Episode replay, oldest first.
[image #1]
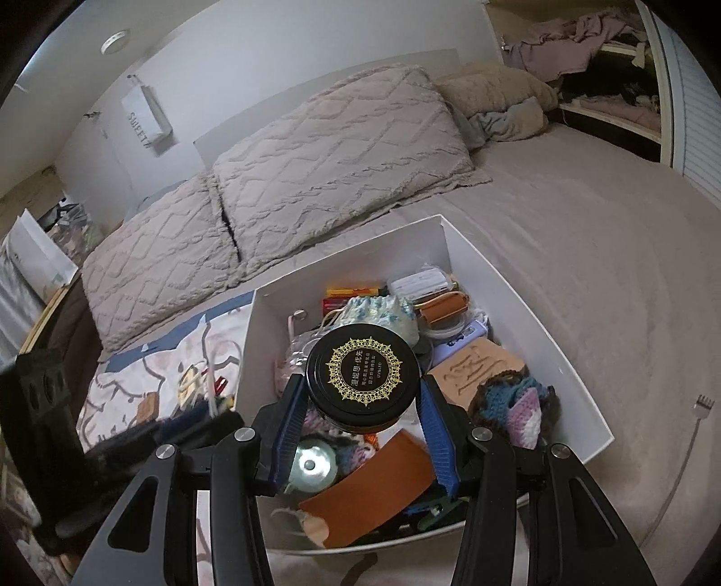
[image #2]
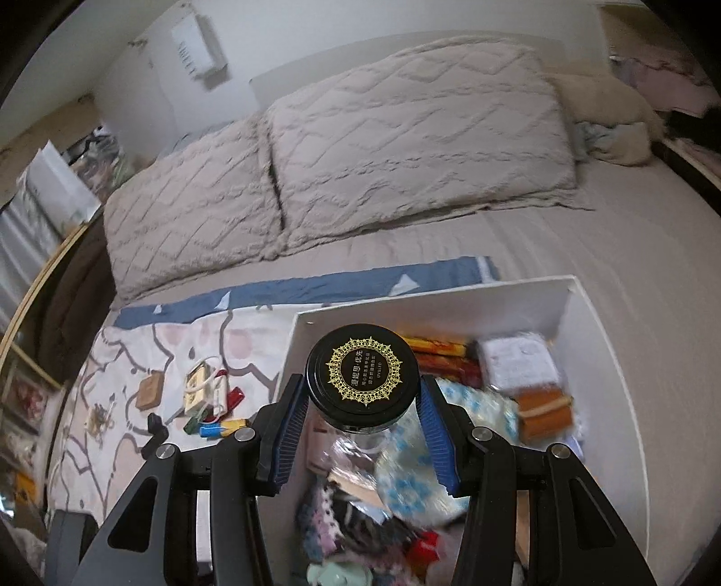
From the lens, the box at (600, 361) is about 6 inches away.
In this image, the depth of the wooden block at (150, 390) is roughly 15 inches.
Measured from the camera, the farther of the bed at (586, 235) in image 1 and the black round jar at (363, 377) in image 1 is the bed.
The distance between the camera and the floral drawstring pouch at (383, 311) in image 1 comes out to 11 inches.
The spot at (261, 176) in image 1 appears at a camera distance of 25 inches.
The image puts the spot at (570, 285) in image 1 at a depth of 12 inches.
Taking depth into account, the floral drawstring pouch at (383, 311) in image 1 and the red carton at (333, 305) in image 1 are 3 inches apart.
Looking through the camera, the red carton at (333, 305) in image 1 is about 13 inches away.
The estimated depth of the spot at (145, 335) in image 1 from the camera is 26 inches.
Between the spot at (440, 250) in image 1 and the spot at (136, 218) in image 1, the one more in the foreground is the spot at (440, 250) in image 1.
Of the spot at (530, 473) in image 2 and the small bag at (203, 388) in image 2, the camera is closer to the spot at (530, 473) in image 2.
